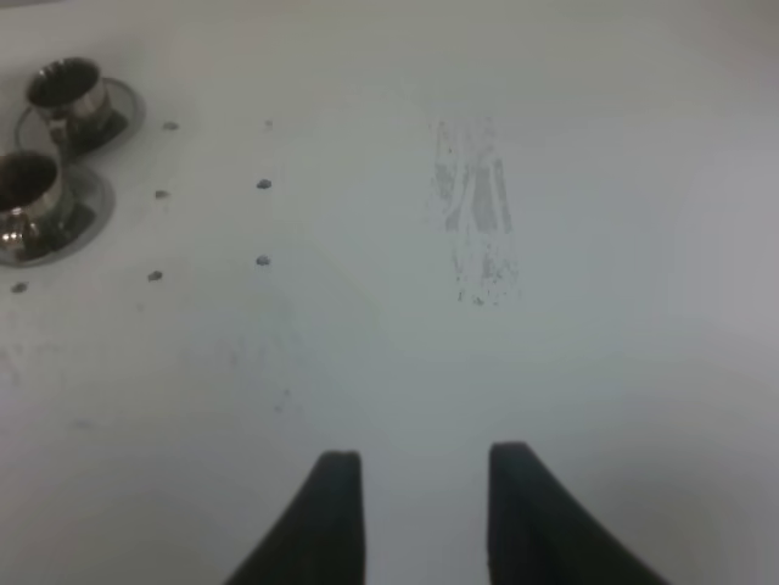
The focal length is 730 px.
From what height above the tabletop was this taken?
36.4 cm.
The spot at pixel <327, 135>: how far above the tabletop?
0.0 cm.
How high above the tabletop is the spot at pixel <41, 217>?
2.8 cm.
